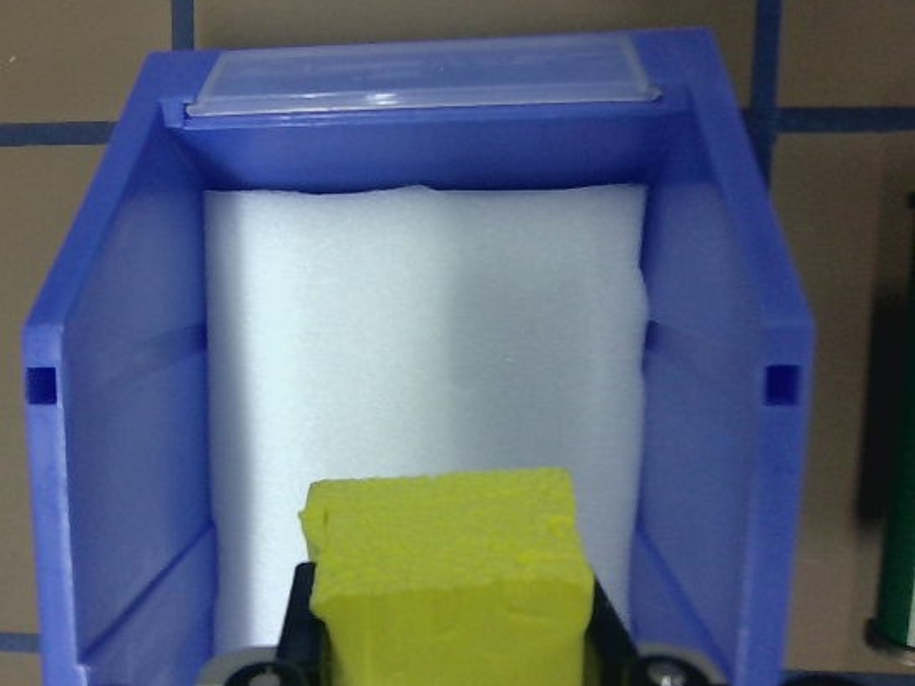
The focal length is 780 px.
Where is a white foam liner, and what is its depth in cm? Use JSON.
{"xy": [427, 396], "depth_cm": 31.1}
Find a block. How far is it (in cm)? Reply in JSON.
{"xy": [449, 594], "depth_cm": 13.5}
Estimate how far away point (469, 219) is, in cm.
30.0
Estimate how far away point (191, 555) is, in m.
0.301
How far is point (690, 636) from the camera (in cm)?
24.1
